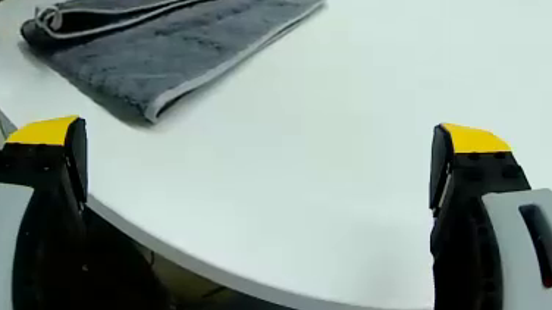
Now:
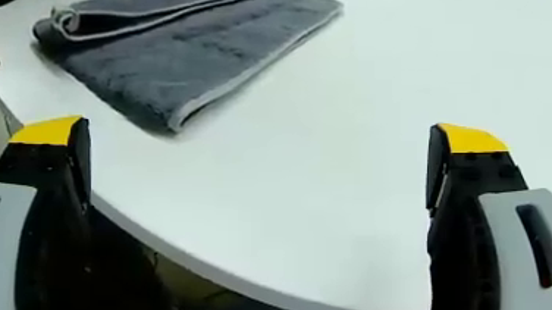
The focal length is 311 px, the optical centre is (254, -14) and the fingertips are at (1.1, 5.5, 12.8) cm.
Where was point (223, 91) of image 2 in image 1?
[201, 82]
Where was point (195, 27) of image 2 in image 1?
[177, 22]
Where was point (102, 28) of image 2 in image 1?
[85, 26]
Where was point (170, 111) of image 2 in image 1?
[146, 102]
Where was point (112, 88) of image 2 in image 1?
[93, 83]
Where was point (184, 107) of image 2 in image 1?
[159, 98]
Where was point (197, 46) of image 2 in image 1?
[178, 40]
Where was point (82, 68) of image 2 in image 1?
[66, 64]
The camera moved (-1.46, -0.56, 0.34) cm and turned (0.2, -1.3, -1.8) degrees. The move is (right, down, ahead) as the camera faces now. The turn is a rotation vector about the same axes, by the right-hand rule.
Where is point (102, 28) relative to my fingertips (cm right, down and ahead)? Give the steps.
In image 1: (85, 26)
Lens distortion: too large to triangulate
Depth ≈ 27.9 cm
Right of the camera ≈ -15.1 cm
Down from the camera ≈ 4.2 cm
Offset = (right, down, depth) − fingertips = (-15.1, 4.2, 27.9) − (1.1, 5.5, 12.8) = (-16.2, -1.3, 15.1) cm
Between the fingers? no
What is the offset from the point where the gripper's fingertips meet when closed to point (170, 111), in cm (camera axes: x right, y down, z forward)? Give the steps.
In image 1: (146, 102)
Lens distortion: too large to triangulate
Depth ≈ 18.4 cm
Right of the camera ≈ -5.4 cm
Down from the camera ≈ 8.1 cm
Offset = (right, down, depth) − fingertips = (-5.4, 8.1, 18.4) − (1.1, 5.5, 12.8) = (-6.5, 2.6, 5.6) cm
Between the fingers? no
